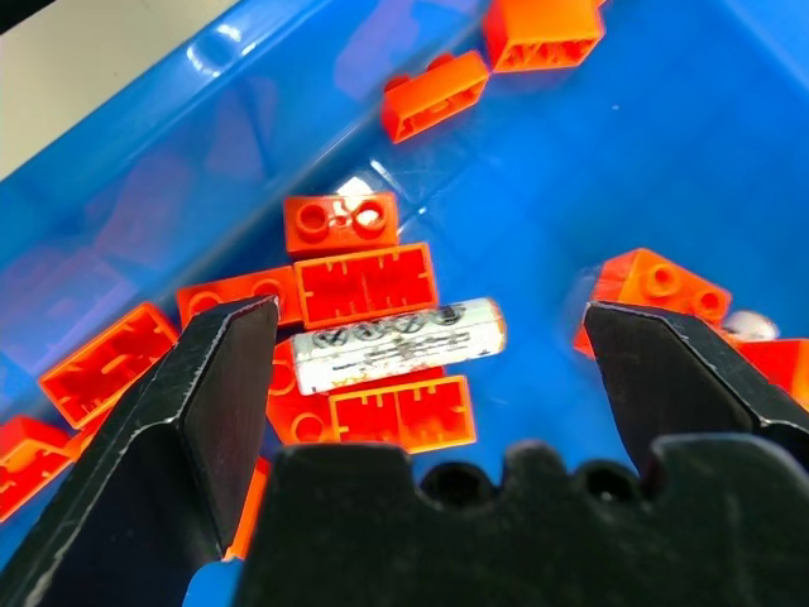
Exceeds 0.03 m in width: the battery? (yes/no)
no
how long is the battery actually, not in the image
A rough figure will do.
0.05 m, roughly.
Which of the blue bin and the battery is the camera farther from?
I think the blue bin.
